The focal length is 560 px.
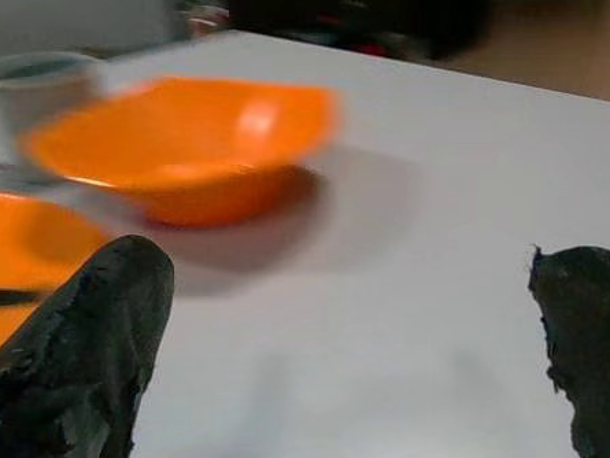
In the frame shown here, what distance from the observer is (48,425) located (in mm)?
61

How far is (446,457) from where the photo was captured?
20.4 centimetres

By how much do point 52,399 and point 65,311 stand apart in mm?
11

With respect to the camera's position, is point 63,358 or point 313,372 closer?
point 63,358

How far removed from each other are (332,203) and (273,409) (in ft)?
0.57

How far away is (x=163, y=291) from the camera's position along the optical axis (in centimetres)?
9.7

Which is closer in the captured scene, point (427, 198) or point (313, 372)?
point (313, 372)

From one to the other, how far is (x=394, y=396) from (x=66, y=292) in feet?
0.59

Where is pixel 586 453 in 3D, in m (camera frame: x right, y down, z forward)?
(0.044, 0.035, 0.086)

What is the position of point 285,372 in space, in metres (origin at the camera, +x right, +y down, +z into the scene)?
(-0.008, 0.063, 0.244)

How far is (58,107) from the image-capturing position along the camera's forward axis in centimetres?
39.7

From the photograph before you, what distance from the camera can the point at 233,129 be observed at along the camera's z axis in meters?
0.42

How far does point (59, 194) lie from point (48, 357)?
0.37m

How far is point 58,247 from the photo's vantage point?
0.33 meters

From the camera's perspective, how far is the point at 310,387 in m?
0.23

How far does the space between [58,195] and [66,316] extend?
1.196 feet

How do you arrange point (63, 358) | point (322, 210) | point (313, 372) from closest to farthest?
point (63, 358) < point (313, 372) < point (322, 210)

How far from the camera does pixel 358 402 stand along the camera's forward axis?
0.743ft

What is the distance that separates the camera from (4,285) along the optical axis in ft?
0.98

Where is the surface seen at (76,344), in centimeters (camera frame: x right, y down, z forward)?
(-2.7, 1.4, 6.7)

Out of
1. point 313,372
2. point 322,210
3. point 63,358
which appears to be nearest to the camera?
point 63,358

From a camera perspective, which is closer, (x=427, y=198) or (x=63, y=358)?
(x=63, y=358)
